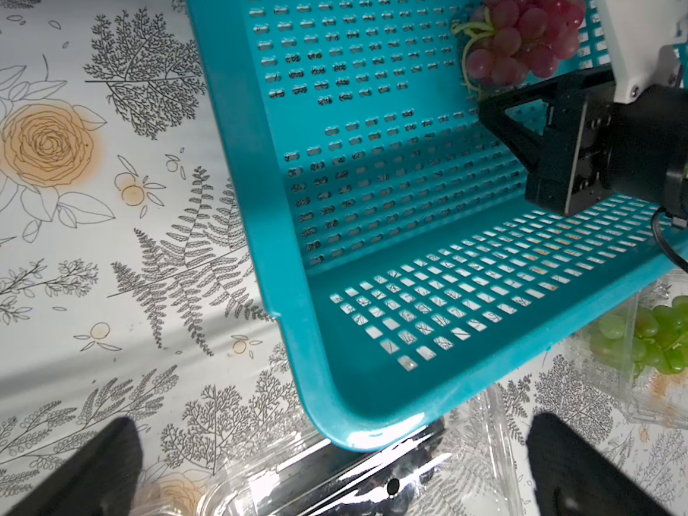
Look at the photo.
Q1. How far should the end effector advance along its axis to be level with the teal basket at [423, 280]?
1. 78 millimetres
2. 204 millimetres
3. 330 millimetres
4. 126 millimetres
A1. 4

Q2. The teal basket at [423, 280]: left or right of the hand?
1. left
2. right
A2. 2

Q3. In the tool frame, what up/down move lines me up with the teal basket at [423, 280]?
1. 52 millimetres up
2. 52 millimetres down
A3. 2

